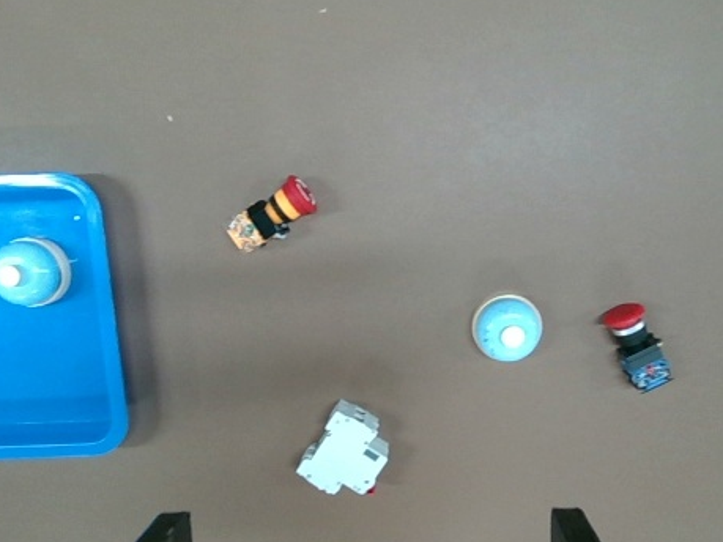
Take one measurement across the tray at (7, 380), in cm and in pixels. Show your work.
True span: about 26.2 cm
Edge pixels: (6, 175), (16, 457)
Apparent span = sqrt((16 - 6)^2 + (457 - 175)^2) = 282 px
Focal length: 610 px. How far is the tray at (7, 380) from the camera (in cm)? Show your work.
Depth = focal length * true span / apparent span = 610 * 26.2 / 282 = 56.7 cm
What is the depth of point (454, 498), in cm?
61.6
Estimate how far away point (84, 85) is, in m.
0.543
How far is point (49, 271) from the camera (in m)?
0.544
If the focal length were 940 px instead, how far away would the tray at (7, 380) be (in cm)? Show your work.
Depth = focal length * true span / apparent span = 940 * 26.2 / 282 = 87.3 cm
